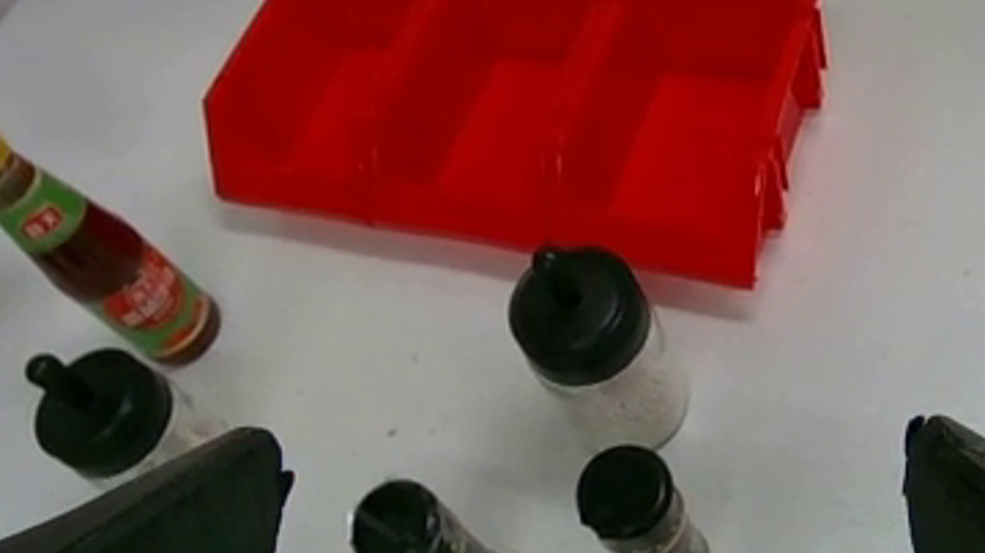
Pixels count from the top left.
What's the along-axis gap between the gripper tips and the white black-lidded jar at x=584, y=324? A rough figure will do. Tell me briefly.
About 0.22m along the axis.

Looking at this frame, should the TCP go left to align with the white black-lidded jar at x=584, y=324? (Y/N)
Y.

